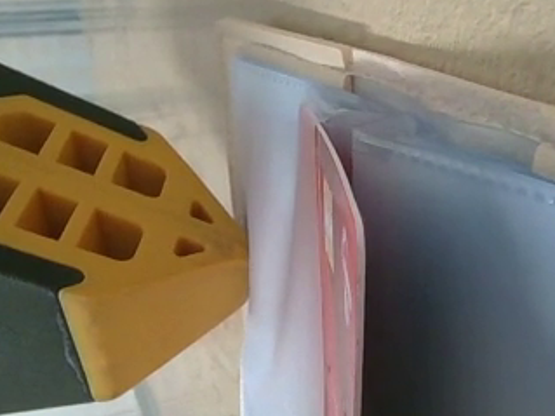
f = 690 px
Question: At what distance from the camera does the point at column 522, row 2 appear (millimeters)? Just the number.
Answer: 70

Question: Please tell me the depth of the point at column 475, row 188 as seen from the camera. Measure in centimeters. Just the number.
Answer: 7.5

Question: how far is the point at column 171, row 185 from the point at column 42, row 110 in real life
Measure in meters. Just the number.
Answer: 0.030

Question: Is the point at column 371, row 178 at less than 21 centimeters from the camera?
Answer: Yes

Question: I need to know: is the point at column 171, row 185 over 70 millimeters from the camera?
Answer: Yes

